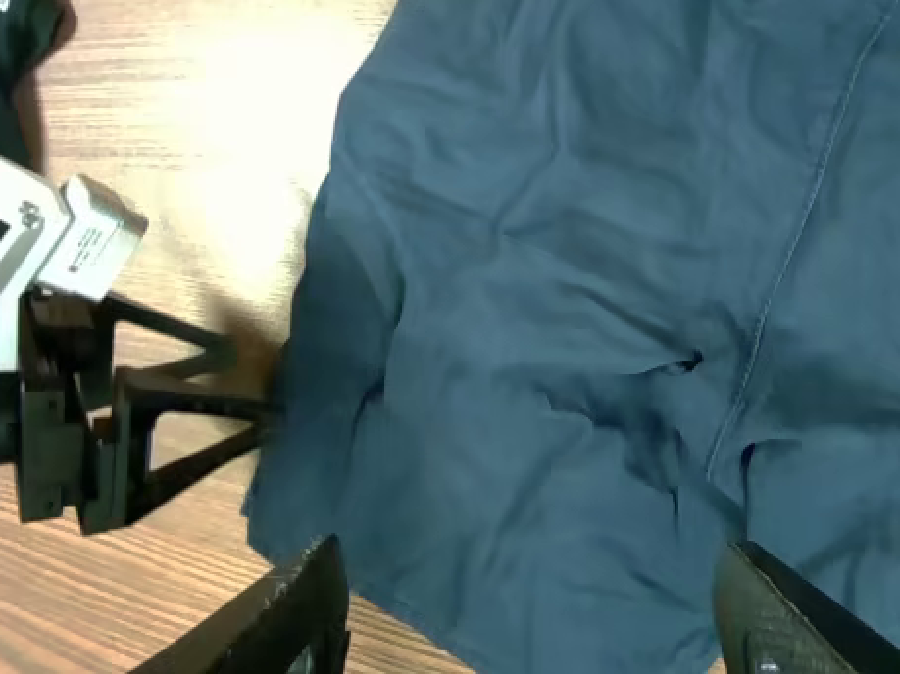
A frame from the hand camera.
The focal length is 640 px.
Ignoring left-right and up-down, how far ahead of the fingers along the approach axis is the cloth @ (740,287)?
~201 millimeters
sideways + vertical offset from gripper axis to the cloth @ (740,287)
87 millimeters right / 29 millimeters down
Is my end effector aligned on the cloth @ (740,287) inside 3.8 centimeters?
no
